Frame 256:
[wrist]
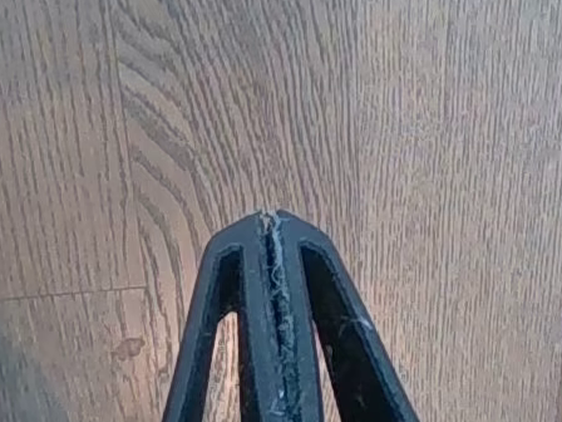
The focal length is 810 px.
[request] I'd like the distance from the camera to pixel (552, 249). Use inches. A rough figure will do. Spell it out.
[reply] nineteen inches
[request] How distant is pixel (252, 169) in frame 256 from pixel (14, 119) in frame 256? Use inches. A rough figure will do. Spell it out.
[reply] five inches
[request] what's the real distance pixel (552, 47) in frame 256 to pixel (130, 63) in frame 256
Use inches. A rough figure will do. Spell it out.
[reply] nine inches
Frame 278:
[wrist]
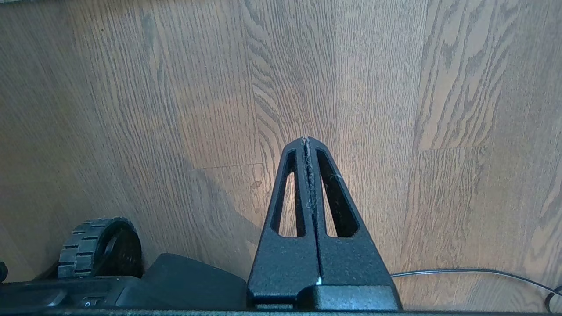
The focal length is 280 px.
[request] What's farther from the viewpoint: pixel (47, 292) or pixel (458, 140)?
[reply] pixel (458, 140)
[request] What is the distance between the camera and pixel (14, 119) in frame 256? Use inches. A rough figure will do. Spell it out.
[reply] seventeen inches
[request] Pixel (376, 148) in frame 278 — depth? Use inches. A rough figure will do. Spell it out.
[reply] eighteen inches
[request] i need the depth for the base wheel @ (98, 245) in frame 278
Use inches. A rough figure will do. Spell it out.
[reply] seventeen inches
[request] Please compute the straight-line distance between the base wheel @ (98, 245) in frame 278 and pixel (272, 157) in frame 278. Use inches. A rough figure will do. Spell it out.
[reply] twelve inches
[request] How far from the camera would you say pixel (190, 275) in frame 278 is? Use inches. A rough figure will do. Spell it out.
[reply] nineteen inches
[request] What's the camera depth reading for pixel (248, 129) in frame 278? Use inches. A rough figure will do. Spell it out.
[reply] eighteen inches
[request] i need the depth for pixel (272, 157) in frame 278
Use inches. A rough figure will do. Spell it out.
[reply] eighteen inches
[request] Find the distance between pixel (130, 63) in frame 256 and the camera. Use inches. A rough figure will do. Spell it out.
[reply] seventeen inches
